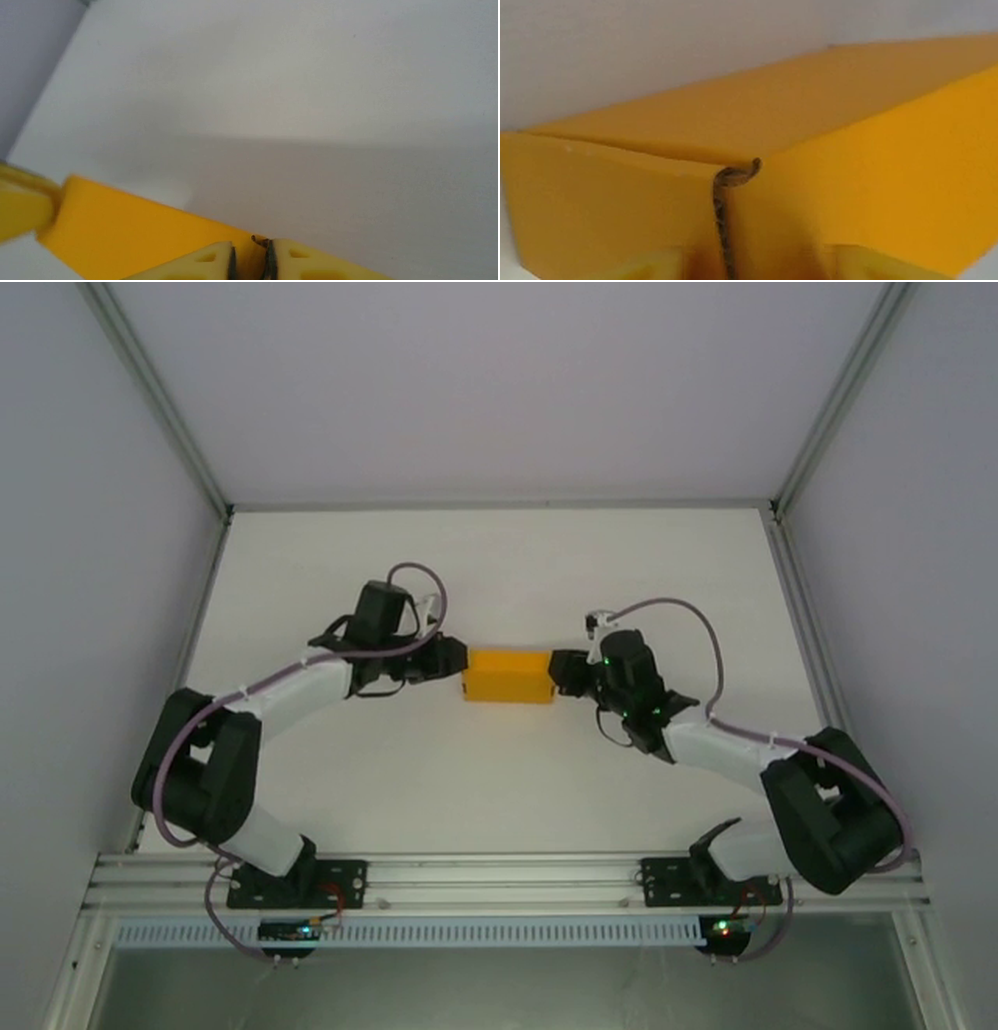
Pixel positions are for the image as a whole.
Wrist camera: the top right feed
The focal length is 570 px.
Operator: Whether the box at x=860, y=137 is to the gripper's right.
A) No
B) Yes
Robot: B)
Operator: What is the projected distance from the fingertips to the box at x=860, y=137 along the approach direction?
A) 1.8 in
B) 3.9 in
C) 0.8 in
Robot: C)
